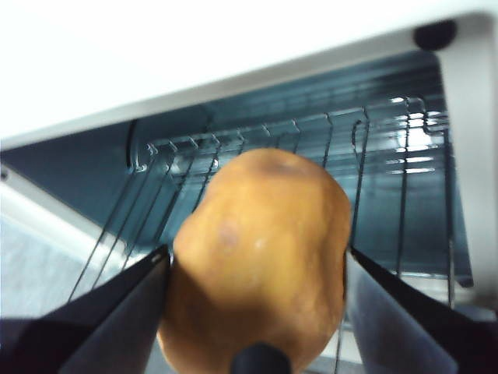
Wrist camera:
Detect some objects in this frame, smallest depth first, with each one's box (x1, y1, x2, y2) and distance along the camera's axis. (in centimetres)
metal wire rack: [69, 95, 455, 307]; 25.9 cm
white toaster oven: [1, 1, 498, 321]; 26.1 cm

